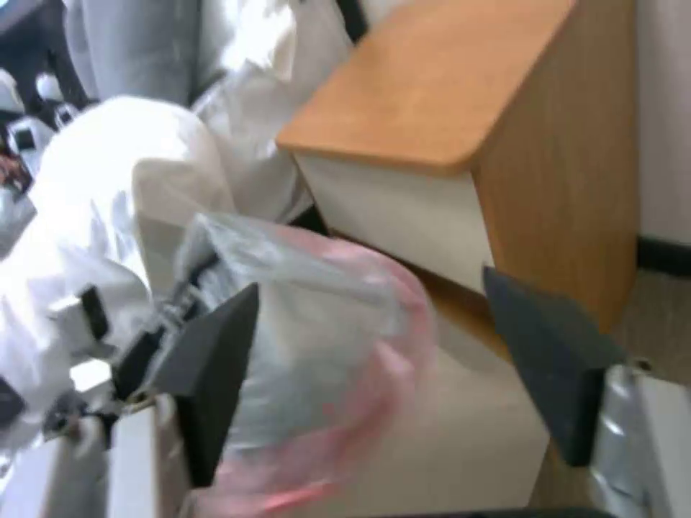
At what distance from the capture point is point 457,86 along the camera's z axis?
0.373 metres

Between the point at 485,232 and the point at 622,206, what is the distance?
0.327 metres

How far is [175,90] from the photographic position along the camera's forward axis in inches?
25.74

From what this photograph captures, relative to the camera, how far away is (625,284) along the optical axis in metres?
0.585

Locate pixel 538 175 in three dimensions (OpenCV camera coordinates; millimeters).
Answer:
(206, -68, 374)

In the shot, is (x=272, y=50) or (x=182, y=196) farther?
(x=272, y=50)

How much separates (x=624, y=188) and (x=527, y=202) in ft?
0.896

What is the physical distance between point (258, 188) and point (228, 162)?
2.54 inches

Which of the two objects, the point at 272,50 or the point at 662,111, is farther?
the point at 272,50

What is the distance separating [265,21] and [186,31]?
15.4 cm

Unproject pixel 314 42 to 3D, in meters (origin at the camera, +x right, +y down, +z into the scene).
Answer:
(-0.065, -0.328, 0.697)

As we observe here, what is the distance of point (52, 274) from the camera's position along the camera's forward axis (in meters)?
0.493

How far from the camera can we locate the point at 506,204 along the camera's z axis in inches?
13.74

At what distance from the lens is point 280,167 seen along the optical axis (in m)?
0.677

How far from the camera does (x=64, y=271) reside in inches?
19.56

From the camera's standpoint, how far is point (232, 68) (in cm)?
66.8

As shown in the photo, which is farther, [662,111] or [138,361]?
[662,111]
